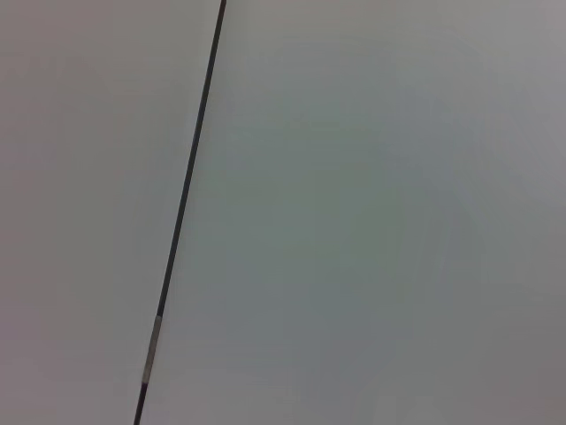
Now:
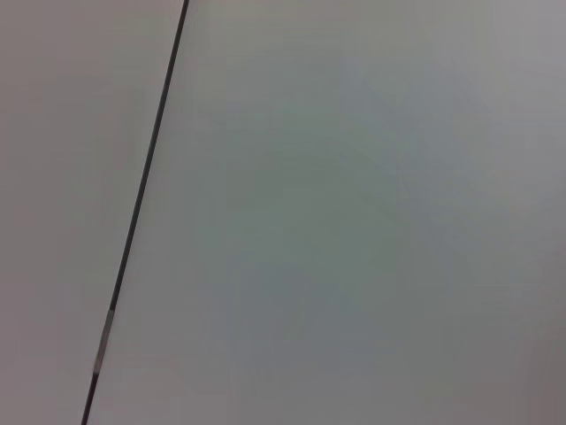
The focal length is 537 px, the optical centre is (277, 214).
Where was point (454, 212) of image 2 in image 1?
[522, 203]
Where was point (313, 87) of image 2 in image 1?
[363, 73]
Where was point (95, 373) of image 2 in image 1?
[144, 383]
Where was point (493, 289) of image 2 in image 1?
out of view
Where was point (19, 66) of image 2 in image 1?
[56, 64]
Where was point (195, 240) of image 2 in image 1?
[243, 240]
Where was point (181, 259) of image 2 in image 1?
[229, 261]
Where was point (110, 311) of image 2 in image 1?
[158, 317]
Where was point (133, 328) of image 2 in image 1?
[182, 334]
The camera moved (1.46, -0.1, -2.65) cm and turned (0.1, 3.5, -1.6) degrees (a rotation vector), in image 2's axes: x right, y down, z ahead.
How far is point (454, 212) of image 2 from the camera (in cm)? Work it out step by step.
In image 1: (522, 203)
Lens distortion: small
With the camera's turn undone = (522, 203) rotated by (-0.1, -3.5, 1.6) degrees = (484, 210)
Parallax in x = 484 − 454 = 30 px
Pixels from centre = 484 − 277 = 207 px
Depth = (focal length × move right − pixels from centre × move ahead) / parallax = (537 × 1.46 − 207 × (-2.65)) / 30 = (784.02 − (-548.55)) / 30 = 1332.57 / 30 = 44.4 cm
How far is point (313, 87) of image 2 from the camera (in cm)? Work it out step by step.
In image 1: (363, 73)
Lens distortion: small
With the camera's turn undone = (363, 73) rotated by (-0.1, -3.5, 1.6) degrees = (333, 77)
Parallax in x = 333 − 313 = 20 px
Pixels from centre = 333 − 277 = 56 px
Depth = (focal length × move right − pixels from centre × move ahead) / parallax = (537 × 1.46 − 56 × (-2.65)) / 20 = (784.02 − (-148.4)) / 20 = 932.42 / 20 = 46.6 cm
